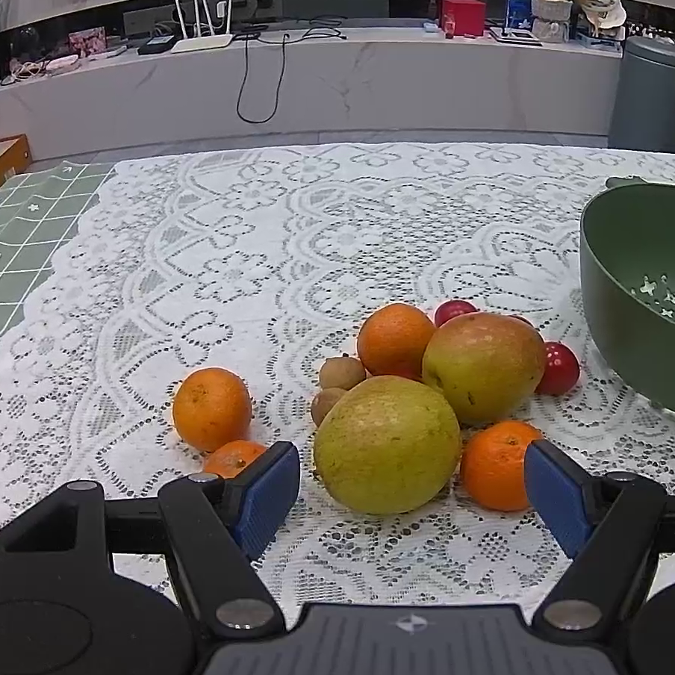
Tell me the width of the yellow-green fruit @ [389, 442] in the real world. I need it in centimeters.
Roughly 6 centimeters
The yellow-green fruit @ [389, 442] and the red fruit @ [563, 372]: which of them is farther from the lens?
The red fruit
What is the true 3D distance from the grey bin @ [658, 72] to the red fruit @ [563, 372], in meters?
Roughly 1.56 meters
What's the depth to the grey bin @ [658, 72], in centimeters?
Roughly 149 centimeters
